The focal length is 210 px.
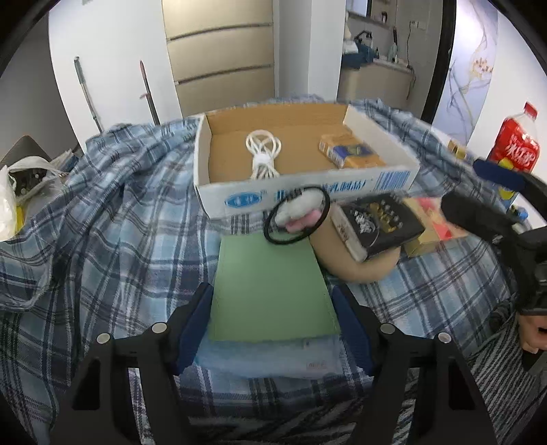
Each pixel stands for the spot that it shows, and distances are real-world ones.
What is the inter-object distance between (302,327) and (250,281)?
0.043 meters

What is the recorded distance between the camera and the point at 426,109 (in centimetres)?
132.9

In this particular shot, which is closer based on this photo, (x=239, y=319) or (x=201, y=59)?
(x=239, y=319)

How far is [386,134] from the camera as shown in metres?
0.234

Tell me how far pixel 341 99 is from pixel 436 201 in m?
1.504

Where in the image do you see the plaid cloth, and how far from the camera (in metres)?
(113, 240), 0.179 metres

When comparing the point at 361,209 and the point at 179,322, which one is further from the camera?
the point at 361,209

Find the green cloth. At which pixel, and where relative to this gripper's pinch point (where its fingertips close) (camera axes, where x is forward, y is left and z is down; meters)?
[270, 291], offset (-0.008, 0.002, 0.001)

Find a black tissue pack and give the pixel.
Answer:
(376, 223)

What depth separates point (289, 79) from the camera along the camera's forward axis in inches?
48.83

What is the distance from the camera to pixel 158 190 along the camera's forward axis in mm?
220

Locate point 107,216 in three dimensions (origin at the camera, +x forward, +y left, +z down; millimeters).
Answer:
(187, 193, -16)

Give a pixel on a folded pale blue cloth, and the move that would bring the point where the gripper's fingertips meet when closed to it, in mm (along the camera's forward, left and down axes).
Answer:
(267, 356), offset (-33, 3, 32)

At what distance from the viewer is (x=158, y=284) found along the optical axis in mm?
152

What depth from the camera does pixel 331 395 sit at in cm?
10.2

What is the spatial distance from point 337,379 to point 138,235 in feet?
0.686

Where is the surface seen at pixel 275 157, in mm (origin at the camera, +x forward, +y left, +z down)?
(236, -2, -86)

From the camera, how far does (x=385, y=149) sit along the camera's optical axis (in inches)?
9.65

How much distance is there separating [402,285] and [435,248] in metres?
0.058

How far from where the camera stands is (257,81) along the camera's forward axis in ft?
2.990

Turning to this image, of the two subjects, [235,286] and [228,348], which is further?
[235,286]

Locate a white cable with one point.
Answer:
[263, 154]
